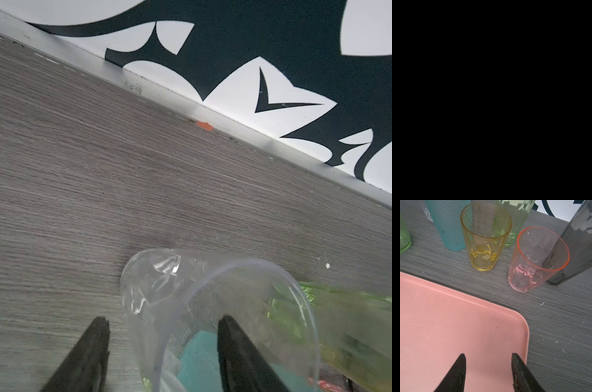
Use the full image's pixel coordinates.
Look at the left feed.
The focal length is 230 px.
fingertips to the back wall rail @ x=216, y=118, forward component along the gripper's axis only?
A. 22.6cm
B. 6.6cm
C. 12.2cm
A
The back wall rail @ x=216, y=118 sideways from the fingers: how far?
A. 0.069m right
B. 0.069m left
A
